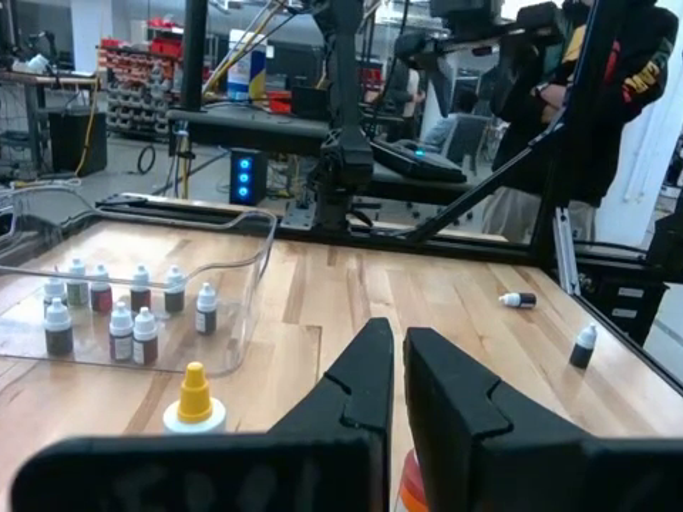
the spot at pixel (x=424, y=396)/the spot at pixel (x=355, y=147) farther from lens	The spot at pixel (x=355, y=147)
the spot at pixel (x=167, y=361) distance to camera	337 millimeters
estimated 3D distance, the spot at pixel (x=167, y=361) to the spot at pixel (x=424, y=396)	298 millimeters
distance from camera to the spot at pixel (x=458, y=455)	64 millimeters
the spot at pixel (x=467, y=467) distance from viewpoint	61 millimeters
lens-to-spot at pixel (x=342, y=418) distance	60 millimeters
